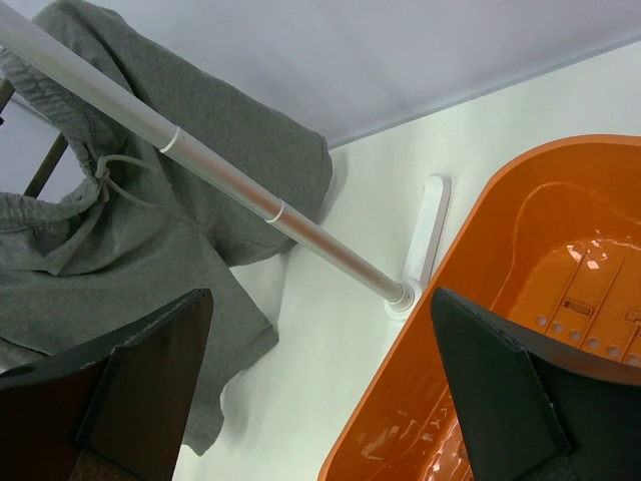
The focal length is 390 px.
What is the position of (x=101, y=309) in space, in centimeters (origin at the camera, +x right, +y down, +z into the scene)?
(-24.8, 7.2, 43.3)

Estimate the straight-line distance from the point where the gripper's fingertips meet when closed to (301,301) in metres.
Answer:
0.485

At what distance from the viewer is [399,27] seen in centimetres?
54.3

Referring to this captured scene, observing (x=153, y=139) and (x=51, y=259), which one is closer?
(x=153, y=139)

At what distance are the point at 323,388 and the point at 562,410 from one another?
1.623ft

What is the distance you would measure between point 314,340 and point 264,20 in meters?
0.472

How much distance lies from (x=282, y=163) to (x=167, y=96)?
0.614 ft

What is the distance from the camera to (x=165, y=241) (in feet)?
1.547

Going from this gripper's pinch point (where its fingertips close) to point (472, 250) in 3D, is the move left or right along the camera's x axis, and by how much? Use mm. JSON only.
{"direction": "right", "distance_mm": 129}

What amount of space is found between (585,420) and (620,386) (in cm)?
1.1

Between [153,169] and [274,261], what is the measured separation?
312 mm

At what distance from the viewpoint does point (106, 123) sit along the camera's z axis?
1.322ft

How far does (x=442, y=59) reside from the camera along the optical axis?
57.4cm

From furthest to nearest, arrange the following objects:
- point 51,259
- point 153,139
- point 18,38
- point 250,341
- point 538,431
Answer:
point 250,341, point 51,259, point 153,139, point 18,38, point 538,431

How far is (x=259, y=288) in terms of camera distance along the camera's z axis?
0.704m

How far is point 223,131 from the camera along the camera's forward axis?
1.655ft

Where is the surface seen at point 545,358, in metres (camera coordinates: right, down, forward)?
(0.045, 0.023, 0.079)

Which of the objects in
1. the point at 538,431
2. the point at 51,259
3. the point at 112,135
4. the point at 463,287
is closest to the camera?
the point at 538,431

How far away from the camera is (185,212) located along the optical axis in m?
0.491

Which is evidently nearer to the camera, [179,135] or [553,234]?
[179,135]

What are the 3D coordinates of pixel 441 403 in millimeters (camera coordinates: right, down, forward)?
(113, 154, 379)

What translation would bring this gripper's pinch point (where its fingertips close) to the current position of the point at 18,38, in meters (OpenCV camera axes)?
(-0.160, -0.128, 0.056)

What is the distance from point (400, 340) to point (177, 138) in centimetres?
22.5

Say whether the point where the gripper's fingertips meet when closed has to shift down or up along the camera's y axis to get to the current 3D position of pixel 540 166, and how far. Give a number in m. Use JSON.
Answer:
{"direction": "up", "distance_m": 0.084}

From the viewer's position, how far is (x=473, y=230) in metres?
0.330

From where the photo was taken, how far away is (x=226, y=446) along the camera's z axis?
1.927 ft

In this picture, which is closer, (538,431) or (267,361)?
(538,431)
